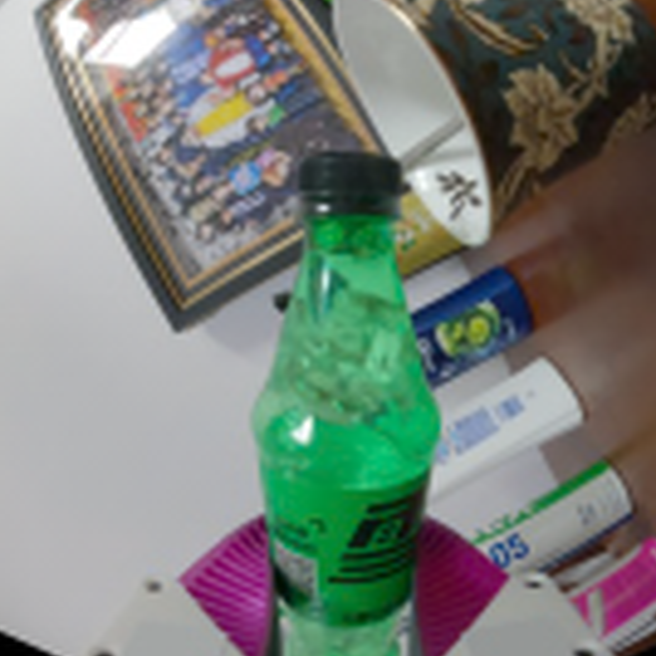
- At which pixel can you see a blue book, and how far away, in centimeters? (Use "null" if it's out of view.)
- null
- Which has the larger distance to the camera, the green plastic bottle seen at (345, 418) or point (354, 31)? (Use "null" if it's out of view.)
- point (354, 31)
